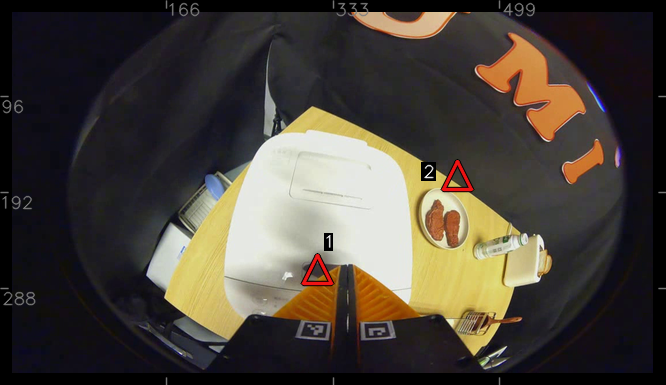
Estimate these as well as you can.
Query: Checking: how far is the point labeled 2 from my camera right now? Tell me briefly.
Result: 600 mm or so.
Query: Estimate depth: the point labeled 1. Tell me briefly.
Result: About 183 mm from the camera.
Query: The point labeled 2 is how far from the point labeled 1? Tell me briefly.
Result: ~678 mm
